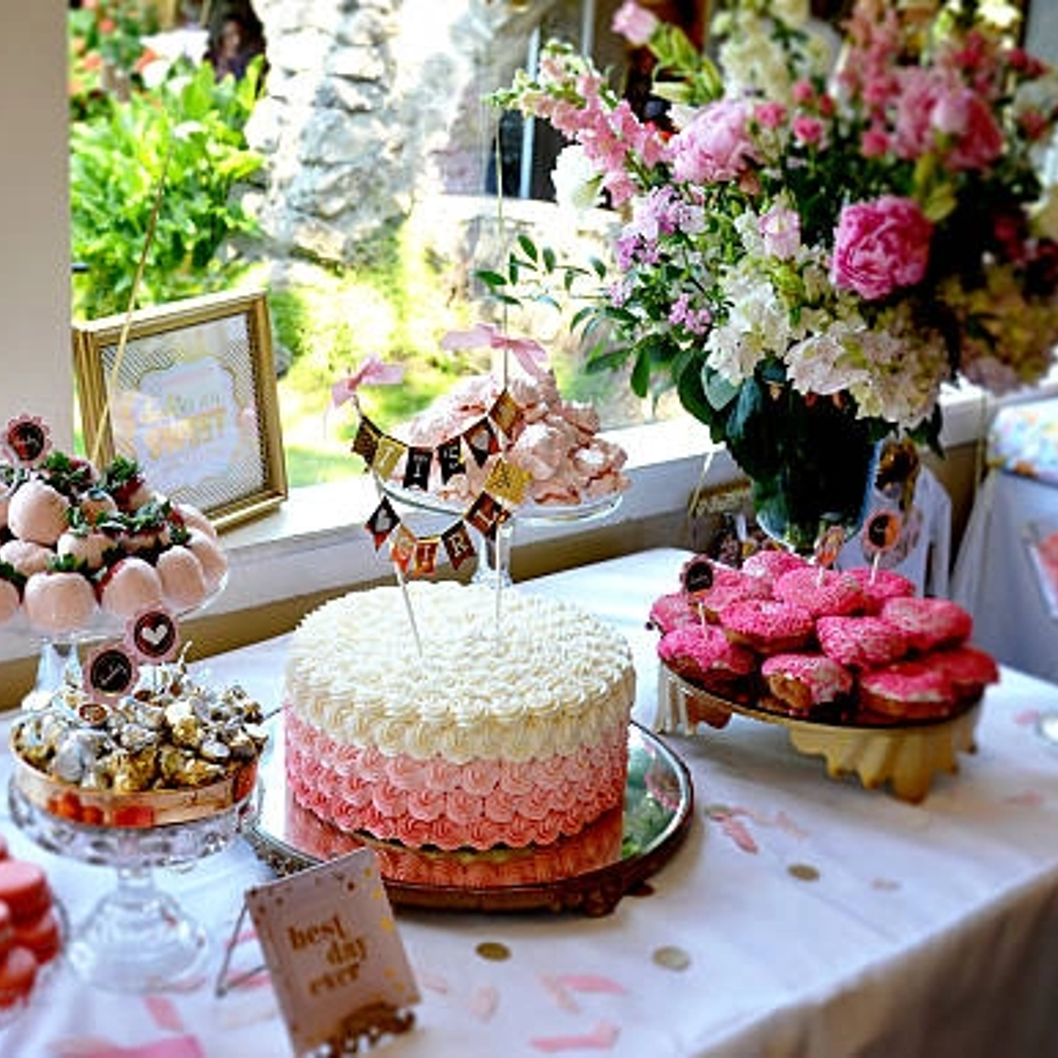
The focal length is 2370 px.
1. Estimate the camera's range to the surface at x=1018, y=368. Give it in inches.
71.7
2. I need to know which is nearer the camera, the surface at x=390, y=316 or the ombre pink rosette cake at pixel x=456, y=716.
ombre pink rosette cake at pixel x=456, y=716
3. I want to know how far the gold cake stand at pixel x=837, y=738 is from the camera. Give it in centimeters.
206.5
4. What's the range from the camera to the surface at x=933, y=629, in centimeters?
208.3
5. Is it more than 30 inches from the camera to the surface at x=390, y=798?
Yes.
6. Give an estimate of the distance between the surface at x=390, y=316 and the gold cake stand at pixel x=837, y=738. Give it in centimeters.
81.8
